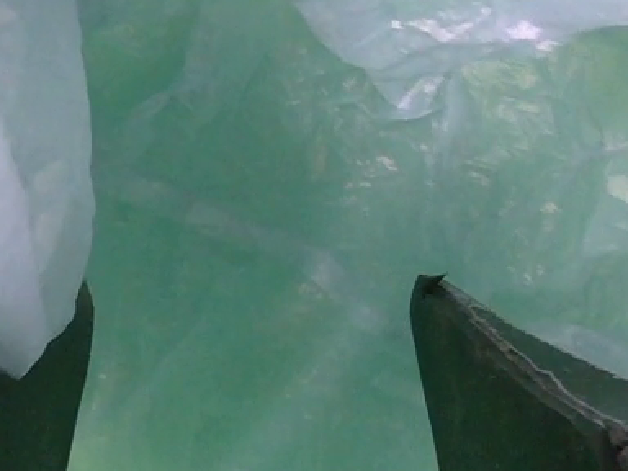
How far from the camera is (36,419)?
0.361 feet

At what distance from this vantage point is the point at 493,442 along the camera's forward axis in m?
0.103

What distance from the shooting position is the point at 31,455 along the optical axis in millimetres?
108

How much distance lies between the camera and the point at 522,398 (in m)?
0.092

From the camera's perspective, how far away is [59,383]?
122mm
